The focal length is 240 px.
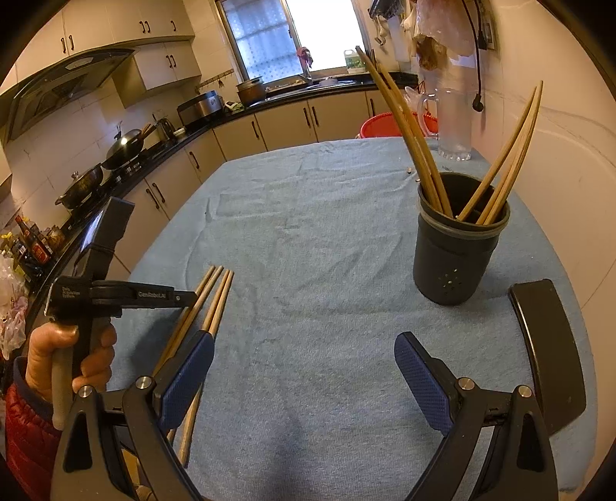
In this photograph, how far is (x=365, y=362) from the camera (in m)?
0.181

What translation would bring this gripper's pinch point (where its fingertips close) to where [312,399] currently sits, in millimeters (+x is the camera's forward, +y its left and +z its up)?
(40, -6, -71)

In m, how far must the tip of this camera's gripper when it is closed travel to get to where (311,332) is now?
0.089

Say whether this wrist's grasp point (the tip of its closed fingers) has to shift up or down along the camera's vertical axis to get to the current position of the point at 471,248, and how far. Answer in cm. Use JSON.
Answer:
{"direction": "up", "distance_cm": 4.9}

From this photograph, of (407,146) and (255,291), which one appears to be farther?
(255,291)

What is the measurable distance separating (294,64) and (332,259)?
2.123m

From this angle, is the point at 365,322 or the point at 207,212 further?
the point at 207,212

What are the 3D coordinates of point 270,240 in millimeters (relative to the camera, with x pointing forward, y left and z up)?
(324, 45, 36)

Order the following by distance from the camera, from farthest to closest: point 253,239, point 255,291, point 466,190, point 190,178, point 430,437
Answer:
point 190,178
point 253,239
point 255,291
point 466,190
point 430,437

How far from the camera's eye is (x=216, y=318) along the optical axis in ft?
0.809

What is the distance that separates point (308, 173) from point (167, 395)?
0.451m

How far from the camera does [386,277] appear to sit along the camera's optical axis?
23.5 centimetres

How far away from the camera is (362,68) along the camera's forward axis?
1.338m

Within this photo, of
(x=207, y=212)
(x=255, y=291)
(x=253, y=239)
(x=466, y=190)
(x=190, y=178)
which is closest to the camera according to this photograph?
(x=466, y=190)

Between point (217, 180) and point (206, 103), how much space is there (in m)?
1.296

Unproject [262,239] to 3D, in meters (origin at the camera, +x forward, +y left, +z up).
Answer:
(0.330, 0.056, 0.038)

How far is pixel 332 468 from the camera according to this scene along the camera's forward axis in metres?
0.125

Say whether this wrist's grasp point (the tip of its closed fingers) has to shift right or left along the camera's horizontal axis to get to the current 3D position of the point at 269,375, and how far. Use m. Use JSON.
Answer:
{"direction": "left", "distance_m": 0.030}

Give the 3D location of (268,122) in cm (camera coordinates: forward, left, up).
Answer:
(135.7, 23.0, 96.1)

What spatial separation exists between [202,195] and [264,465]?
54.0cm

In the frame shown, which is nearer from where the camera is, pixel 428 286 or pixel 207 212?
pixel 428 286

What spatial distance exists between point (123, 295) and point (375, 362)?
21.4 cm

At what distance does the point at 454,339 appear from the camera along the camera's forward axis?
16.9cm

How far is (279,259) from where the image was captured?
0.962ft

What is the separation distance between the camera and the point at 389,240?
270 mm

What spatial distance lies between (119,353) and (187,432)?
17.8cm

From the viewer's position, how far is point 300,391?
6.95 inches
